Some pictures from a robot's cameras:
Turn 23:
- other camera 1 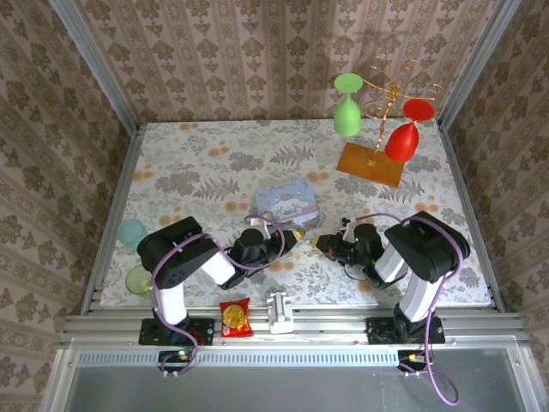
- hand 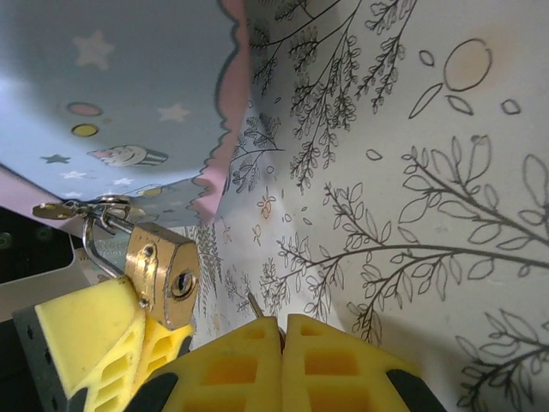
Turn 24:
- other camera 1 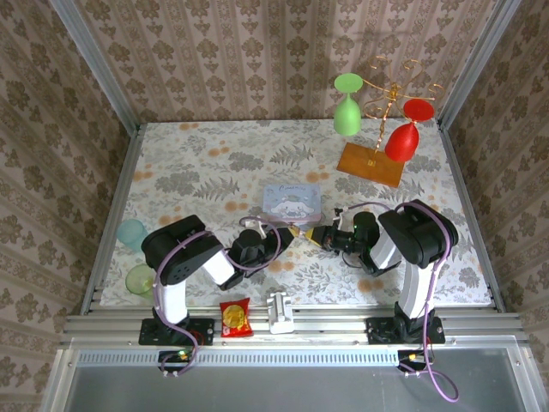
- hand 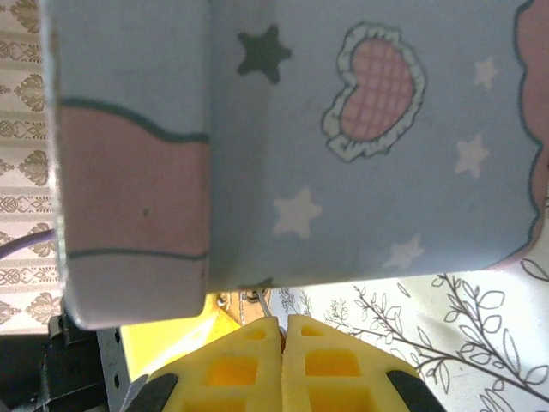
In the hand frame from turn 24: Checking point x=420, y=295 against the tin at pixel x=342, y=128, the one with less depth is the tin at pixel x=342, y=128.
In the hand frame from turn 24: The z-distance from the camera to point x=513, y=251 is 2.4 in.
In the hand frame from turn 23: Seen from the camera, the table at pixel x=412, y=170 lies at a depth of 2.8 in.
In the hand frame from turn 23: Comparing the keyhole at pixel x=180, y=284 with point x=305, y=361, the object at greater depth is the keyhole at pixel x=180, y=284.
